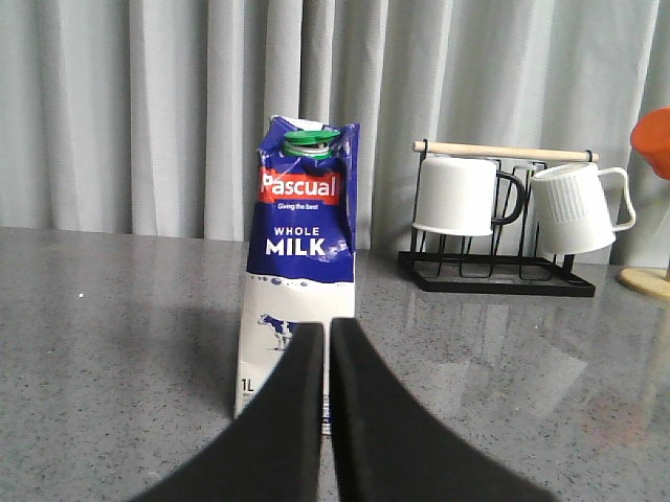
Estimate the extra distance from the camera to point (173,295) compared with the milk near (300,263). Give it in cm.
24.1
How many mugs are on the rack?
Two mugs can be seen on the rack.
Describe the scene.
A blue and white Pascual carton stands on a grey speckled countertop in front of pale, pleated curtains. Behind it to the right, white mugs hang on a black rack with a wooden bar. A dark, blurry shape pokes in at the bottom, and part of an orange object shows at the right edge.
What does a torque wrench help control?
How tightly a bolt is turned
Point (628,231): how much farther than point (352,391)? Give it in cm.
73.2
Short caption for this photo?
Milk carton on a speckled countertop
